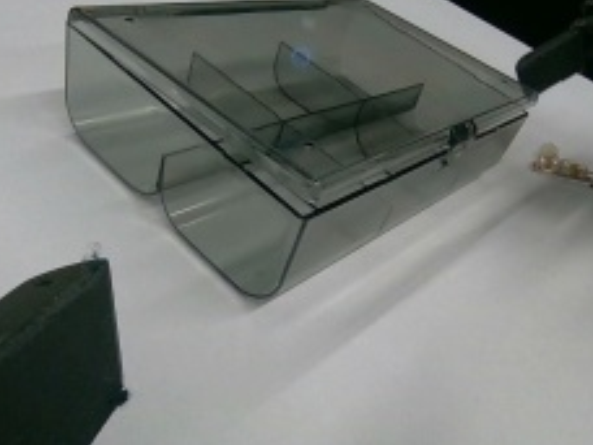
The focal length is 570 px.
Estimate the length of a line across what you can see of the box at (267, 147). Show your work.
Actual size ≈ 19.2 cm
Endpoints: (96, 153), (510, 139)
Size in the image = √((510 - 96)² + (153 - 139)²) = 414 px
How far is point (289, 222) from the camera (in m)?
0.165
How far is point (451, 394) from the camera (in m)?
0.193
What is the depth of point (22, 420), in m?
0.065
